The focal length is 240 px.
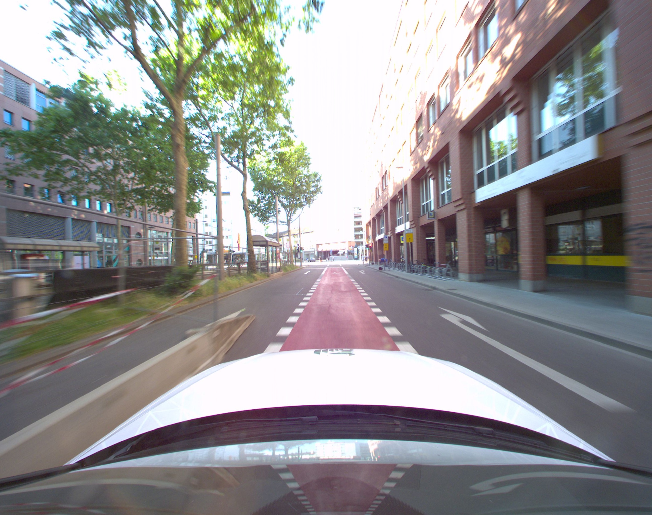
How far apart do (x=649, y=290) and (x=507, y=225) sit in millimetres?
8173

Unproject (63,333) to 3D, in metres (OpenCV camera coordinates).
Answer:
(-4.80, 1.37, 4.39)

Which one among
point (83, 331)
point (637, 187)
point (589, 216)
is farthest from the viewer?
point (589, 216)

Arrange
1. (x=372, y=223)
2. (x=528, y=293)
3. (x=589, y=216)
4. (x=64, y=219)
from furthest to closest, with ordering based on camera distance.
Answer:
(x=372, y=223), (x=64, y=219), (x=589, y=216), (x=528, y=293)

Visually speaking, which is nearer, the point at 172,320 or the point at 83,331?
the point at 83,331

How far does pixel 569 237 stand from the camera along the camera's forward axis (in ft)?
40.6

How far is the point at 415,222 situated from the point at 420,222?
496 millimetres

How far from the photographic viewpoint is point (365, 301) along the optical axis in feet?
27.1

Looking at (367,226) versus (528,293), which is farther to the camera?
(367,226)

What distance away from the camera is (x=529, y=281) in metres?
8.63

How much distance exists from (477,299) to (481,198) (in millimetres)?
5422

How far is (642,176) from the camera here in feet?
17.1

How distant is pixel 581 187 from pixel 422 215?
402 inches

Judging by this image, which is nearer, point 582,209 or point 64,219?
point 582,209

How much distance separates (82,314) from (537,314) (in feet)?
34.1

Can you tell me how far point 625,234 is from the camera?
5542 millimetres

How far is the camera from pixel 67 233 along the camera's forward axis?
2726cm

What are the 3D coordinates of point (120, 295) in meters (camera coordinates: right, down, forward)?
(-5.52, 1.03, 6.42)

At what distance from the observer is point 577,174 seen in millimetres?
7243

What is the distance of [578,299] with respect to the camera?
7020 mm

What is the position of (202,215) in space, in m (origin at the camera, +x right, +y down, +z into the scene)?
(-41.77, -13.10, 79.55)

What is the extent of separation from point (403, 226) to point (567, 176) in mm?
15771

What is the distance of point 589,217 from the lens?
10.3 m
